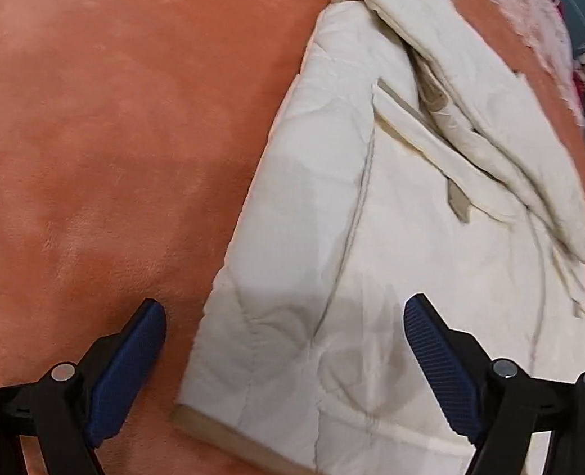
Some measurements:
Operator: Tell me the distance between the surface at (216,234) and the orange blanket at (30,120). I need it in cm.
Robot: Somewhere around 9.5 cm.
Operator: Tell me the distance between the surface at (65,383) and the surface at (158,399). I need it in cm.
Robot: Somewhere around 5.4 cm.
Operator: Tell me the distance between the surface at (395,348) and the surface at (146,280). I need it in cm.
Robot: Somewhere around 11.3 cm.
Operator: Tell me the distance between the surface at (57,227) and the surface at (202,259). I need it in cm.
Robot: Somewhere around 5.9 cm.
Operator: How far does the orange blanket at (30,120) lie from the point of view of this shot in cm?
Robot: Maybe 10.6 cm.
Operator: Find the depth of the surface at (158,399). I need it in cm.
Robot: Its depth is about 11.3 cm.
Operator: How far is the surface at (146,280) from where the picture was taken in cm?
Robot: It's roughly 12.1 cm from the lens.
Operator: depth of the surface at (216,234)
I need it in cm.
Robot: That's 14.1 cm.
